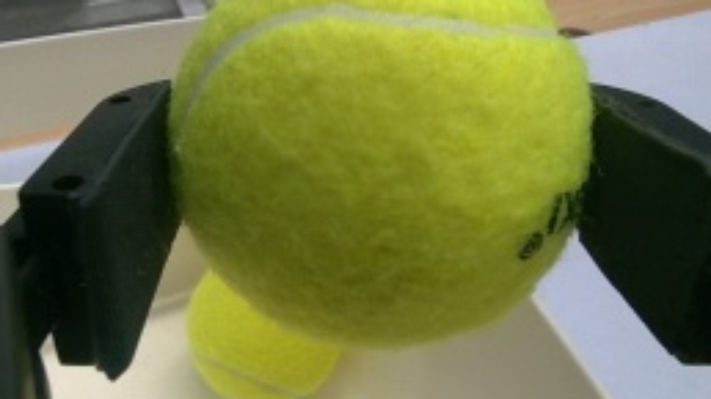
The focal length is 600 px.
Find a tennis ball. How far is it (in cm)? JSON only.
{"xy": [384, 127], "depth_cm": 8.0}
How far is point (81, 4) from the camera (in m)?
1.680
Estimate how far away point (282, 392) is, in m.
0.236
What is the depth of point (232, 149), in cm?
8.8
